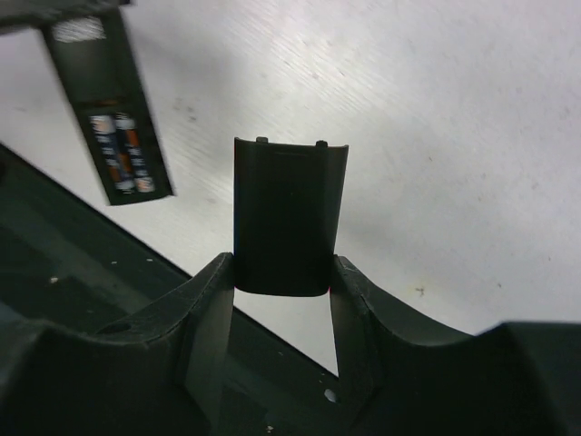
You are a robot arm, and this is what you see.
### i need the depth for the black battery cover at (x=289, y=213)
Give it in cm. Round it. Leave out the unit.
13

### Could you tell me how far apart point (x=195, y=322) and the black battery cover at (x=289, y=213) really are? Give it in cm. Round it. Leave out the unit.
6

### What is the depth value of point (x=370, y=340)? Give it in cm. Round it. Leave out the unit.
8

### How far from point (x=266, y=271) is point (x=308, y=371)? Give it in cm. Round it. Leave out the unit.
22

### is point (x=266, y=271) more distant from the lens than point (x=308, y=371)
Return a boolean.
false

